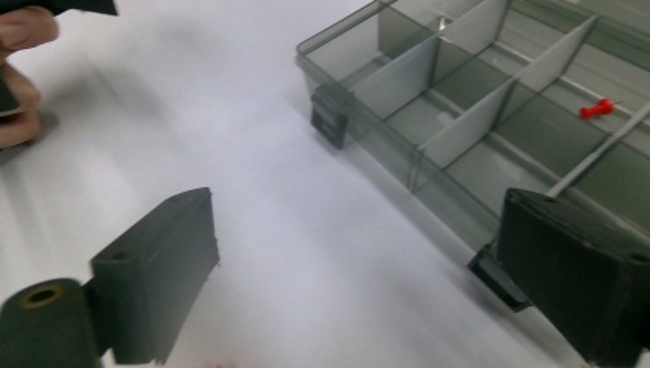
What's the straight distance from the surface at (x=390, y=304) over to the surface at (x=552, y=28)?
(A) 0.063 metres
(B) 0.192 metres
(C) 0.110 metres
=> B
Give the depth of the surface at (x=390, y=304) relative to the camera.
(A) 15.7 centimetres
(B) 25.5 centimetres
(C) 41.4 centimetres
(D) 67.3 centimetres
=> A
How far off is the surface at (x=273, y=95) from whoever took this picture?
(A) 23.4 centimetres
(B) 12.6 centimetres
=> A
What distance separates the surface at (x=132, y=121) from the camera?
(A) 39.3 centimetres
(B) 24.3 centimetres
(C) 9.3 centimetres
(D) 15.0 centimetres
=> B
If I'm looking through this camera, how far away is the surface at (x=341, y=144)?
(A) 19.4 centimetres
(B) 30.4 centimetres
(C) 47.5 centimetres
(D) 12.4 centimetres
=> A
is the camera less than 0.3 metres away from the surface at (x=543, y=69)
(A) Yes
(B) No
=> A
